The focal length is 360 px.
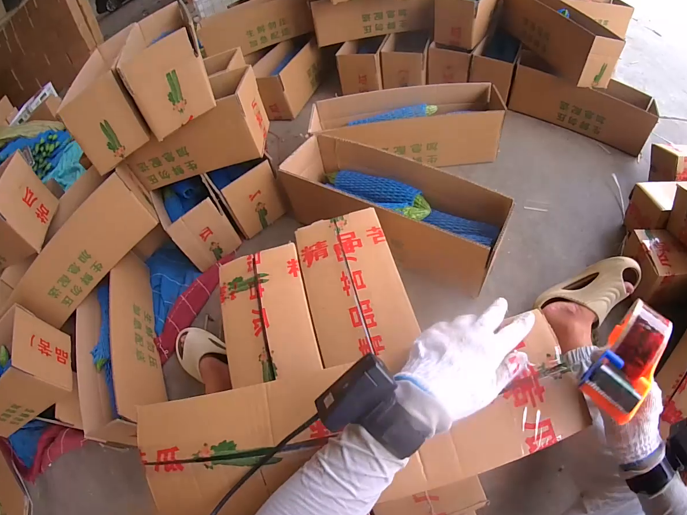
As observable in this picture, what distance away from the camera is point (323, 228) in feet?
2.069

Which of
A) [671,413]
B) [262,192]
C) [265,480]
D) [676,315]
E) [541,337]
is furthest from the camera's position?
[262,192]

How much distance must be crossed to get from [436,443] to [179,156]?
2.749 feet

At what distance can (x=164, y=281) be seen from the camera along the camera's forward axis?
0.935 metres

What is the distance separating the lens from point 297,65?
1163mm

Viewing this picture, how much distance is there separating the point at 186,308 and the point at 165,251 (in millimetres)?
231

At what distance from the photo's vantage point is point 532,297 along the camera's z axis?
0.749 meters

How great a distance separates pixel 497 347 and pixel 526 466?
1.436ft

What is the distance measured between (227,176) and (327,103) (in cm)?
36.0

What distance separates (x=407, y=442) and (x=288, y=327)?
0.318 m

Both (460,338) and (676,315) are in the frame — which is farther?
(676,315)

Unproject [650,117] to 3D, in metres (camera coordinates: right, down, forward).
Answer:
(0.955, -0.495, 0.763)

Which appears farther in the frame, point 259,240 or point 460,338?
point 259,240

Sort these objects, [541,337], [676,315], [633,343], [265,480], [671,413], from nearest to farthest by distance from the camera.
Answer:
[633,343]
[265,480]
[541,337]
[671,413]
[676,315]

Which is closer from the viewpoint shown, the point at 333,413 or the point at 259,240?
the point at 333,413

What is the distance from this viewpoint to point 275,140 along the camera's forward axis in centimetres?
118.8

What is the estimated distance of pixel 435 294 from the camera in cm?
75.6

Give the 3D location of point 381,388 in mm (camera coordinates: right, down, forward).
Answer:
(27, 101, 262)

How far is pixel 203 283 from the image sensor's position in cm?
90.0

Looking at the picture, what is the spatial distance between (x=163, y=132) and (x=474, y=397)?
0.726 m

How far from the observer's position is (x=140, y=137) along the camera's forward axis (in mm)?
654

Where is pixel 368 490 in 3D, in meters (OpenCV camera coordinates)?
(0.011, 0.193, 0.250)

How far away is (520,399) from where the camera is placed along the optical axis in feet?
1.023
